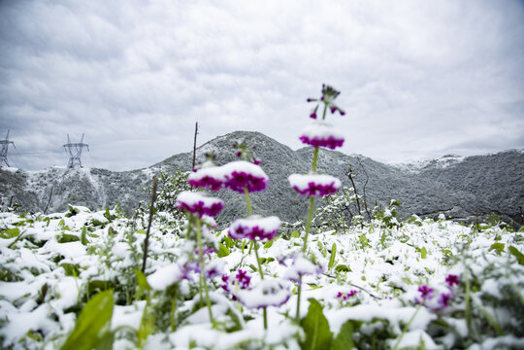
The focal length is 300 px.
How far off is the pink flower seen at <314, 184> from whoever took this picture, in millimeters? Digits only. 418
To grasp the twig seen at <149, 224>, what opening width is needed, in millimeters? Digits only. 5
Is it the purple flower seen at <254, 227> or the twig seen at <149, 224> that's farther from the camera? twig
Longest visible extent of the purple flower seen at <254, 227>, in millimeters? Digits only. 70
